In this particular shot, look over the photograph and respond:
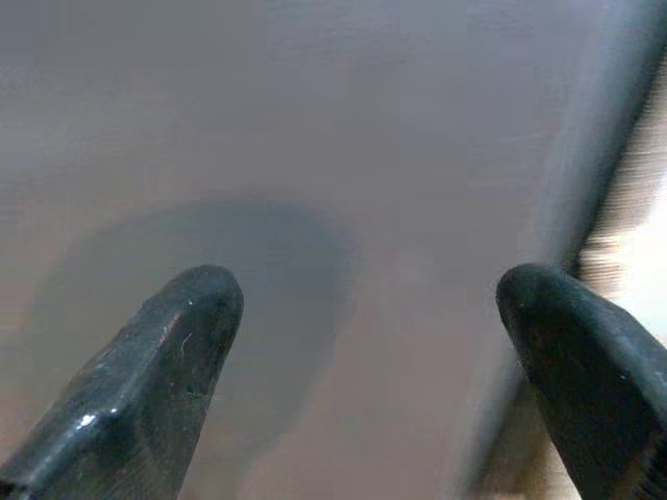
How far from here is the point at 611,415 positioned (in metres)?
0.063

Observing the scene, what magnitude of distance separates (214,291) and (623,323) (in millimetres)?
72

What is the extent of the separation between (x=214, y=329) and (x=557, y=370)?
6.5cm

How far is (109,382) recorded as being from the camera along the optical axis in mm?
59

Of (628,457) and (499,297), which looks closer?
(628,457)

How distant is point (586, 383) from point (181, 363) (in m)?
0.066

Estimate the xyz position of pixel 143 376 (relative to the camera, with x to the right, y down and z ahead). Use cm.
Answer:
(-2.8, 1.8, 6.0)

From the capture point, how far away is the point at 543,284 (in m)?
0.086

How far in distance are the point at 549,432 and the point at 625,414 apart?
0.077 feet

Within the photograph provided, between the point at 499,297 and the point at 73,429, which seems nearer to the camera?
the point at 73,429

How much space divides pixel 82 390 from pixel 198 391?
0.022m

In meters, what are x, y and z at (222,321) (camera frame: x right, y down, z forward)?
(-0.024, 0.015, 0.088)

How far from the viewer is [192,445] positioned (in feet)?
0.257

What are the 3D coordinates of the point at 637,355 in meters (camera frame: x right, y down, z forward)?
(0.043, 0.016, 0.061)

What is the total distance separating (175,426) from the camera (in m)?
0.068

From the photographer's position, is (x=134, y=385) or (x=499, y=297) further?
(x=499, y=297)

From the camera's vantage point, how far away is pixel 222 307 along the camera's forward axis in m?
0.087

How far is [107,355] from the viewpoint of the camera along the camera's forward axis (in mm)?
65

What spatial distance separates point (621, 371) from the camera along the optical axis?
0.200 ft

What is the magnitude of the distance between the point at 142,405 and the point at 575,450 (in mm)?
70

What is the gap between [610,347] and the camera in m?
0.064
